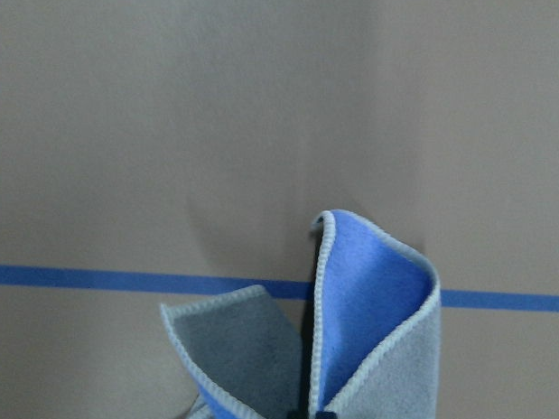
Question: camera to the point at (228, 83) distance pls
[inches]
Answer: About 8 in from the camera.

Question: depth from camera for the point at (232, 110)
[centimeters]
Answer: Somewhere near 21 cm.

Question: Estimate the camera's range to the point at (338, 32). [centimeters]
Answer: Maybe 22 cm.

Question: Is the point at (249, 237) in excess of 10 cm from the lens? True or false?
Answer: True.

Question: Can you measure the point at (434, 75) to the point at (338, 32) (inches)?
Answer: Around 2 in.

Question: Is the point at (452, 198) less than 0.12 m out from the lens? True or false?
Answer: False.

